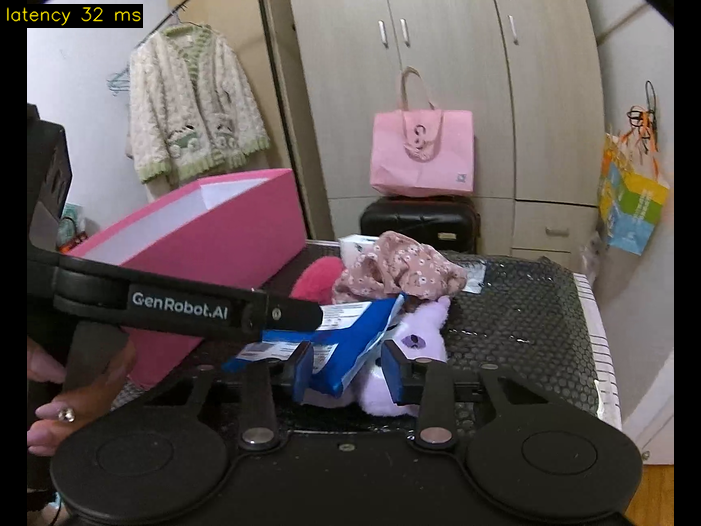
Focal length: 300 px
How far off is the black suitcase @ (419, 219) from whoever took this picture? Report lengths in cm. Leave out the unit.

83.9

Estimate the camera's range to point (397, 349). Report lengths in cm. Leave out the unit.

12.3

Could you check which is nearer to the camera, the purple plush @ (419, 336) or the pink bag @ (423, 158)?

purple plush

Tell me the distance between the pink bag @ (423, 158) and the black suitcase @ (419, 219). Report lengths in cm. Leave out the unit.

18.7

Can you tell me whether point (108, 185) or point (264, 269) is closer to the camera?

point (264, 269)

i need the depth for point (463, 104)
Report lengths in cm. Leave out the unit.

79.2

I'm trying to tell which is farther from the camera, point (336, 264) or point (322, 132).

point (322, 132)

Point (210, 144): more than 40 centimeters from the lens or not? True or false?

true

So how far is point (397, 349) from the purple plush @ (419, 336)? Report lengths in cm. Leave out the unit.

6.1

